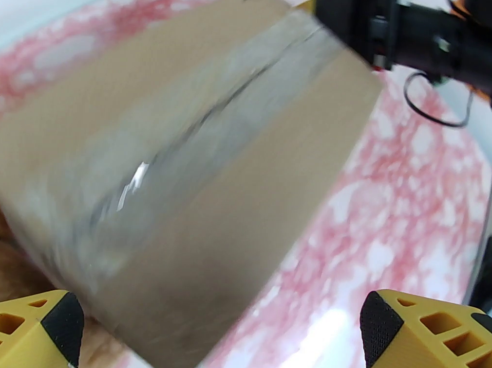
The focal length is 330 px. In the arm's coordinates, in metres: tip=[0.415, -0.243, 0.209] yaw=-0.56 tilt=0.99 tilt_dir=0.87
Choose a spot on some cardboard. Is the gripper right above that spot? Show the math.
Cardboard: at (160, 179)
Going straight down, the gripper lands at: (187, 306)
Offset right in the image ≈ -0.012 m
Offset up in the image ≈ 0.053 m
Image right, in the arm's axes = (cos(yaw), sin(yaw)) = (cos(-0.56), sin(-0.56)) = (0.847, -0.531)
Image up, in the arm's axes = (-sin(yaw), cos(yaw)) = (0.531, 0.847)
Move = offset right × image right + offset up × image up = -0.012 × (0.847, -0.531) + 0.053 × (0.531, 0.847) = (0.018, 0.051) m
New position = tip + move = (0.415, -0.243) + (0.018, 0.051) = (0.433, -0.192) m
Distance to move = √(0.018² + 0.051²) = 0.054 m
Lined up (within 0.02 m)? 0.054 ≥ 0.02, so no
